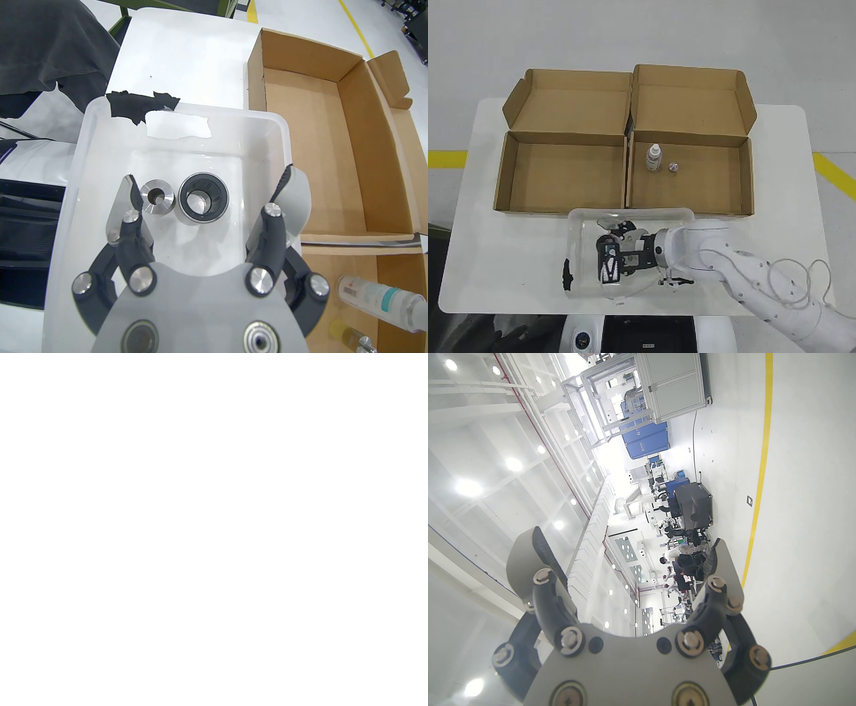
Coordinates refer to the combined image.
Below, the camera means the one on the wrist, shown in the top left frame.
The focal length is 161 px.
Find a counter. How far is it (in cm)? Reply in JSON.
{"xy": [186, 50], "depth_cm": 30.9}
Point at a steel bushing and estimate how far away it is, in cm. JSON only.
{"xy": [156, 200], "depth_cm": 18.5}
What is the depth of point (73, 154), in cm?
45.1
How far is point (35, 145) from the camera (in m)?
0.441
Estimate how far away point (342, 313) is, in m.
0.204
